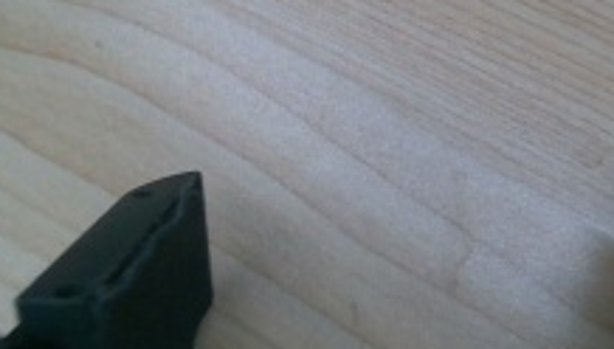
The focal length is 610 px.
<question>How far away from the viewer does the surface at (609,105) sit? (in cm) Digits only.</question>
<answer>11.5</answer>
<question>Does the surface at (83,195) sit beyond the 20 cm mark from the camera?</question>
<answer>No.</answer>
<question>Depth reading at the surface at (480,235)? (in cm) Digits only.</question>
<answer>10.6</answer>
